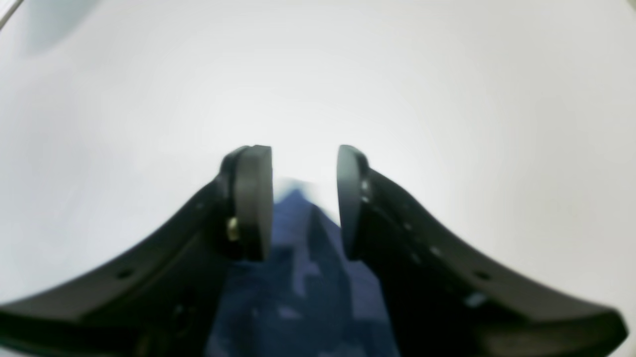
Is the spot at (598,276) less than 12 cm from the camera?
no
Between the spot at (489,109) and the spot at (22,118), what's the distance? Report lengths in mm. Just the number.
398
